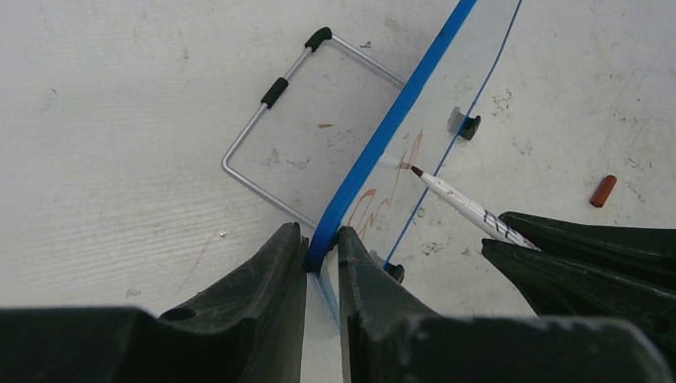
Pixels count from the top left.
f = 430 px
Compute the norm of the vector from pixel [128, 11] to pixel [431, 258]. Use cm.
31.8
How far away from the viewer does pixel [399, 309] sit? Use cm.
7.7
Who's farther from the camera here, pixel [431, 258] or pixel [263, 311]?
pixel [431, 258]
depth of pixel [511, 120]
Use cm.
43.2
